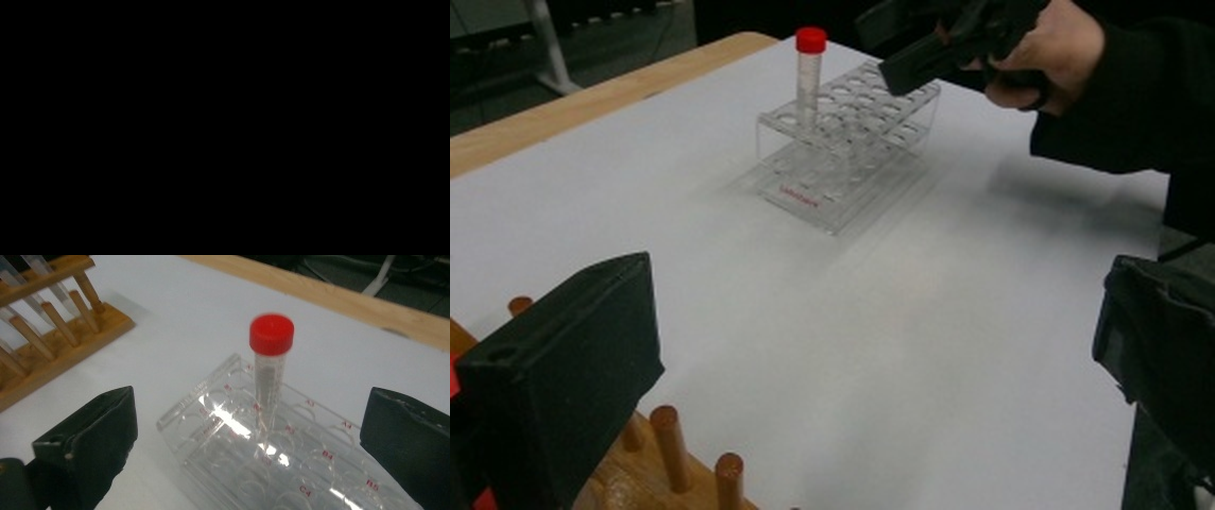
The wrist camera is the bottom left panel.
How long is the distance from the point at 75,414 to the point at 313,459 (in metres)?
0.114

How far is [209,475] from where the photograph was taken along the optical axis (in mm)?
190

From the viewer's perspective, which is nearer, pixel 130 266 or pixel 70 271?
pixel 70 271

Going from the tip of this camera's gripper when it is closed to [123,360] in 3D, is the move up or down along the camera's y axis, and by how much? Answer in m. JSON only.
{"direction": "up", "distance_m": 0.033}

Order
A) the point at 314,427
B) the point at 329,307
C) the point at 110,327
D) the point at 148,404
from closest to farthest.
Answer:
the point at 314,427
the point at 148,404
the point at 110,327
the point at 329,307

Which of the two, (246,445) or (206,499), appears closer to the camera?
(246,445)

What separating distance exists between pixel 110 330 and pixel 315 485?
0.940 feet

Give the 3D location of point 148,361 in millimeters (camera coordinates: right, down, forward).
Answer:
(-92, -24, 277)

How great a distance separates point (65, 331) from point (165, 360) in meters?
0.115

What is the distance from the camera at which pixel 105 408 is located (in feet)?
0.227

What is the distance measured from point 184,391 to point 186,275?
246mm

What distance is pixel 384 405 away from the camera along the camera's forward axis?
7.5cm

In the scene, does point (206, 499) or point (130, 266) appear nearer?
point (206, 499)

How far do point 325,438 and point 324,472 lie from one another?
20 mm

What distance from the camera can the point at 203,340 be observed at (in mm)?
293

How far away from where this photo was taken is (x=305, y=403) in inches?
5.73

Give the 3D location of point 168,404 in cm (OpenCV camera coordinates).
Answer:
(-5.8, 2.3, 23.7)

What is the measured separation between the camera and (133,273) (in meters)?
0.414

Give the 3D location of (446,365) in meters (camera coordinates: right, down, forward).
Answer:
(0.236, -0.018, 0.244)

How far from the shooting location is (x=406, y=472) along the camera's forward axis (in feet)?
0.225

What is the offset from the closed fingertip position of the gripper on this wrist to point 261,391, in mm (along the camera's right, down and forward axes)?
(13, -1, 27)

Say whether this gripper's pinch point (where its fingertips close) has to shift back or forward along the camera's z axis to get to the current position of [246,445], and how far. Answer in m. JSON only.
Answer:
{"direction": "forward", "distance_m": 0.025}

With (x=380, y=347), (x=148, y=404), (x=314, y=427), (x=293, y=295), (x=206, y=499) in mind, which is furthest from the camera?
(x=293, y=295)

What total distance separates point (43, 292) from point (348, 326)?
1.587 feet

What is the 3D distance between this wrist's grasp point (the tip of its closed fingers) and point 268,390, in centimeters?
2.9

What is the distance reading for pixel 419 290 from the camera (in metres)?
1.365

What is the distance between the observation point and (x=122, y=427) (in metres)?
0.075
